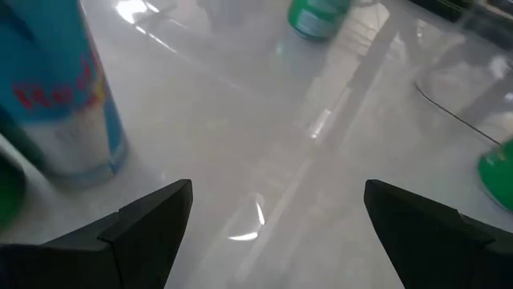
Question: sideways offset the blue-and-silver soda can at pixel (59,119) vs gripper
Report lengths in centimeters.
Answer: left 9.5

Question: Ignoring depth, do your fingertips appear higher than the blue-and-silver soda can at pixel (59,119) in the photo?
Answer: no

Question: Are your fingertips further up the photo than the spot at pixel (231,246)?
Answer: yes

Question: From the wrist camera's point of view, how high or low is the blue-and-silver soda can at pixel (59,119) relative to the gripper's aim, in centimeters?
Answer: up 2.9

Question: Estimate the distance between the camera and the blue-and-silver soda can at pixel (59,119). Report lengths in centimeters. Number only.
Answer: 10.9

